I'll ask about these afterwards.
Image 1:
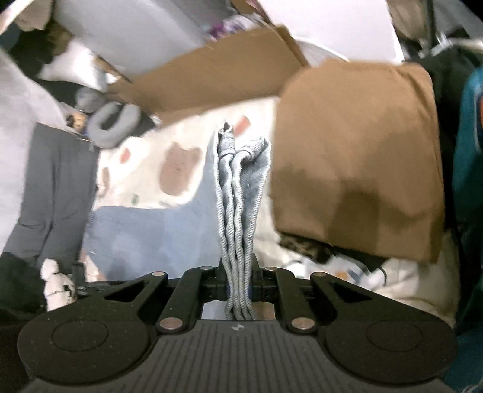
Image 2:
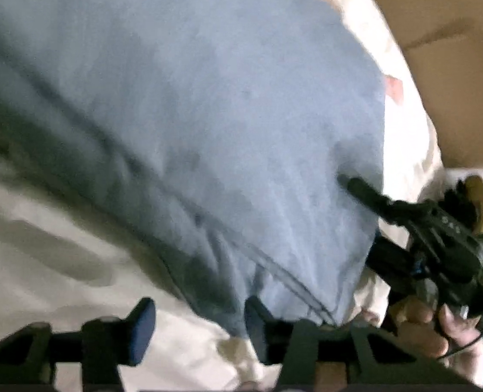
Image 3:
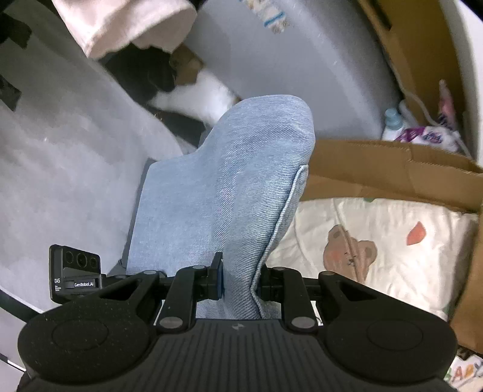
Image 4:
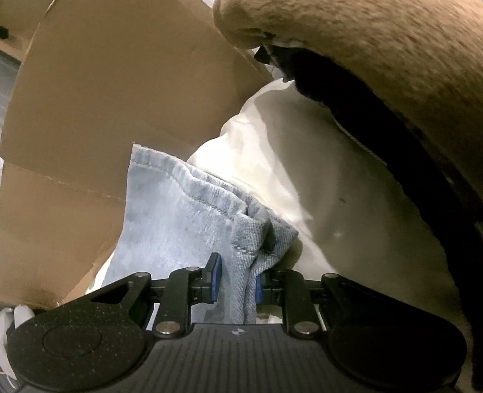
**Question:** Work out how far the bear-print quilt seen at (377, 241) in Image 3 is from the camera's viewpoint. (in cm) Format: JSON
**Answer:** {"result_cm": 56.8}

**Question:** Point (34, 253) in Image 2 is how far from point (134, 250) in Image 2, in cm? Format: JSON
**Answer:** {"result_cm": 6.5}

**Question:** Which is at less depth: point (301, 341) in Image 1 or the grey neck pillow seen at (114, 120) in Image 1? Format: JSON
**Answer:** {"result": "point (301, 341) in Image 1"}

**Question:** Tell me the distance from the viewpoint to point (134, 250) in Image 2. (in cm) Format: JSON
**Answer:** {"result_cm": 20.0}

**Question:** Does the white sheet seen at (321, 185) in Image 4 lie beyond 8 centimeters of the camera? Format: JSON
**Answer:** {"result": true}

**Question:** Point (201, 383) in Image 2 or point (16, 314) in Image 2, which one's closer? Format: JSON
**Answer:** {"result": "point (16, 314) in Image 2"}

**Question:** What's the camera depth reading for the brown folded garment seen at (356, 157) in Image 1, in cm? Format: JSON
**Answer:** {"result_cm": 26.4}

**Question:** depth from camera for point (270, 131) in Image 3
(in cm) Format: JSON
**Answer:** {"result_cm": 13.3}

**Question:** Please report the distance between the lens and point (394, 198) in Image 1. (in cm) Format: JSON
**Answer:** {"result_cm": 23.2}

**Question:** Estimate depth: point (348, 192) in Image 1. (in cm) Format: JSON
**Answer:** {"result_cm": 27.0}

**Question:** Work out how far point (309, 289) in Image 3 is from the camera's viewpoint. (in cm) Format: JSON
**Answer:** {"result_cm": 8.3}

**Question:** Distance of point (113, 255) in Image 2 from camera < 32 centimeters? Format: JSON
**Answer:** {"result": true}

